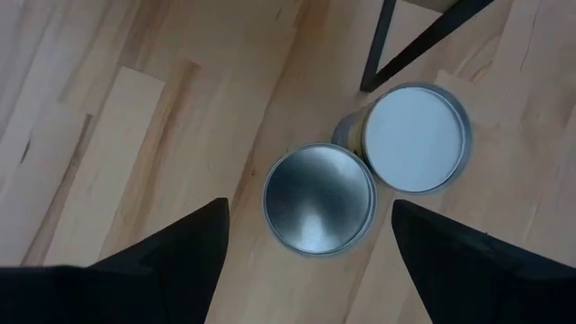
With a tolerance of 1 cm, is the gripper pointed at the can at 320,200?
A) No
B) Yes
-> A)
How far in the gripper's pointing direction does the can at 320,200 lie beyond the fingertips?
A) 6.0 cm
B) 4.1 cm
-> A)
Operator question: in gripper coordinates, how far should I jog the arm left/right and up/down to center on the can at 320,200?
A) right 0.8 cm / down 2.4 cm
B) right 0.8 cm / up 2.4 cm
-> A)
